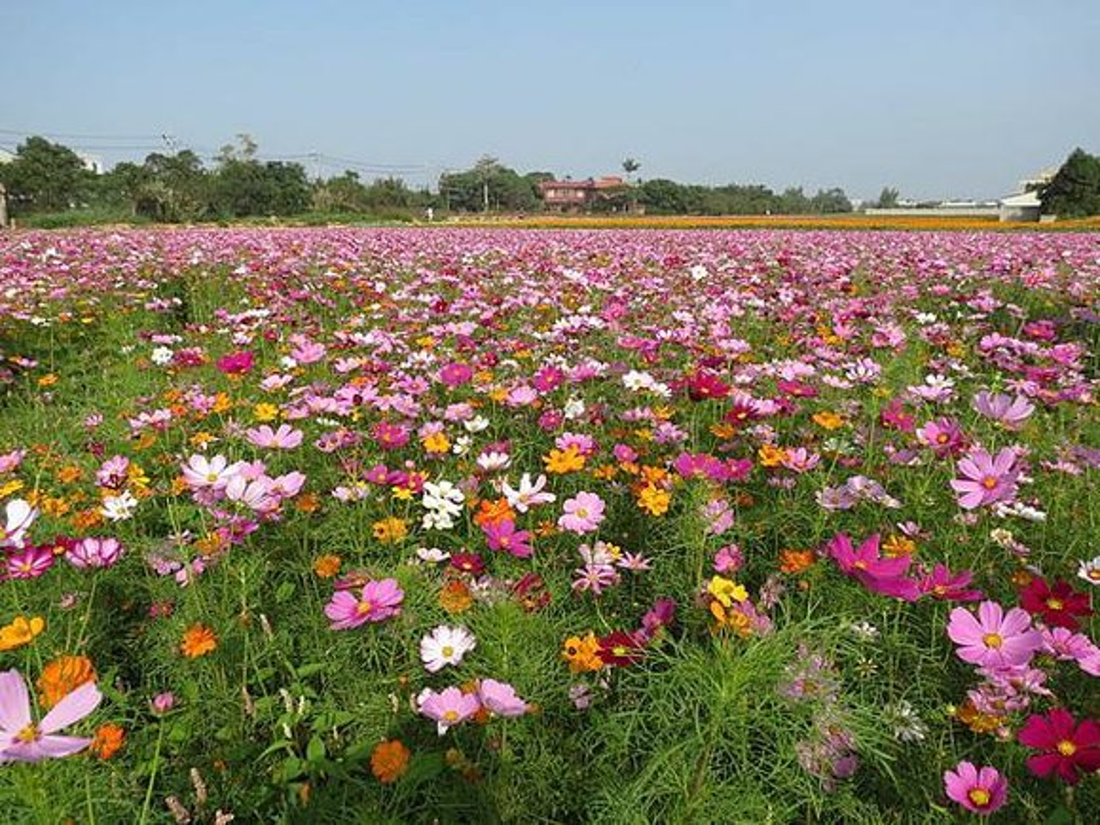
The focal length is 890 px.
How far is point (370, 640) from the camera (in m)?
0.868
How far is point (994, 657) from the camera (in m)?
0.697
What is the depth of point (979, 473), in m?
0.841
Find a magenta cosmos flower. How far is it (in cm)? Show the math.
Position in the image: (994, 636)
Opposite edges: (947, 626), (1042, 645)
Apparent size = sqrt((1042 - 947)^2 + (645 - 626)^2) = 97 px
True size ≈ 7.7 cm
Depth = focal length * true size / apparent size = 890 * 7.7 / 97 = 70.6 cm
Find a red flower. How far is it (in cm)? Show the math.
Position in the image: (1055, 604)
Opposite edges: (1021, 590), (1091, 613)
Apparent size = sqrt((1091 - 1021)^2 + (613 - 590)^2) = 74 px
True size ≈ 6.1 cm
Depth = focal length * true size / apparent size = 890 * 6.1 / 74 = 73.4 cm
